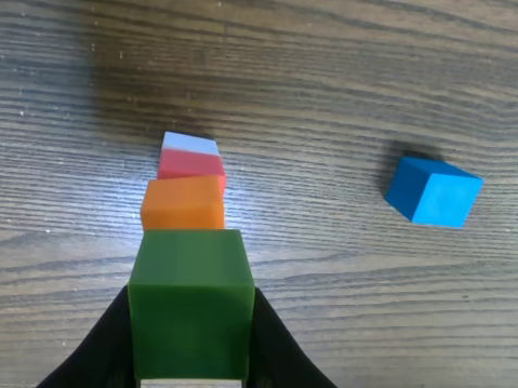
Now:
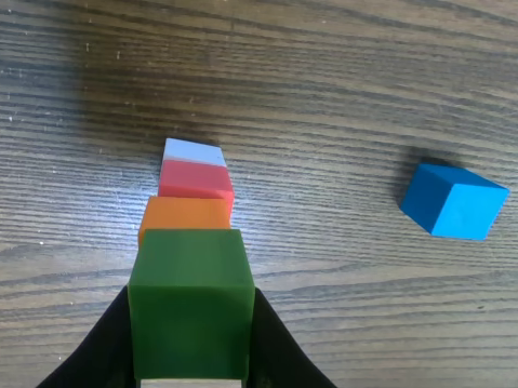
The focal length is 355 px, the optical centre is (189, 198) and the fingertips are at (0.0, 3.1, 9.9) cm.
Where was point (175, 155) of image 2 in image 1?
[173, 147]
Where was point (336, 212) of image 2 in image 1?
[325, 203]
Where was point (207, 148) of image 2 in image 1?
[203, 141]
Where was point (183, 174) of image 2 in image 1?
[180, 165]
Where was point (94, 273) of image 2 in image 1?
[97, 261]
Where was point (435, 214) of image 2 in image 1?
[415, 203]
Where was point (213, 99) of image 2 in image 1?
[208, 96]
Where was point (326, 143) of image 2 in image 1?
[314, 137]
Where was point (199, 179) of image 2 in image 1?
[195, 170]
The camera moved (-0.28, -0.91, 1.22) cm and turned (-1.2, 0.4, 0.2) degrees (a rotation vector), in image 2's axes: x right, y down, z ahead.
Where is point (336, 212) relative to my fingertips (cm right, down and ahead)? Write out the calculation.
Match in image 1: (325, 203)
Lens distortion: small
Without the rotation = (325, 203) rotated by (1.2, -0.4, -0.2) degrees = (322, 195)
Disparity in y = 195 - 212 = -17 px
Pixels from centre = 195 - 198 = -3 px
Depth = (focal length · move down - pixels from centre · move ahead) / disparity = (355 · (-0.91) - (-3) · 1.22) / (-17) = (-323.05 - (-3.66)) / (-17) = -319.39 / (-17) = 18.8 cm
Right of the camera = (x - centre x) · depth / focal length = (336 - 189) · 18.8 / 355 = 7.8 cm
Down from the camera = (y - centre y) · depth / focal length = (212 - 198) · 18.8 / 355 = 0.7 cm
From the fingertips = (right, down, depth) - fingertips = (7.8, 0.7, 18.8) - (0.0, 3.1, 9.9) = (7.8, -2.4, 8.9) cm
Between the fingers? no
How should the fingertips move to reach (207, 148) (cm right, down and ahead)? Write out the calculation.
Match in image 1: (203, 141)
Lens distortion: small
Without the rotation = (203, 141) rotated by (1.2, -0.4, -0.2) degrees = (200, 133)
Disparity in y = 133 - 148 = -15 px
Pixels from centre = 133 - 198 = -65 px
Depth = (focal length · move down - pixels from centre · move ahead) / disparity = (355 · (-0.91) - (-65) · 1.22) / (-15) = (-323.05 - (-79.3)) / (-15) = -243.75 / (-15) = 16.2 cm
Right of the camera = (x - centre x) · depth / focal length = (207 - 189) · 16.2 / 355 = 0.8 cm
Down from the camera = (y - centre y) · depth / focal length = (148 - 198) · 16.2 / 355 = -2.3 cm
From the fingertips = (right, down, depth) - fingertips = (0.8, -2.3, 16.2) - (0.0, 3.1, 9.9) = (0.8, -5.4, 6.3) cm
Between the fingers? no
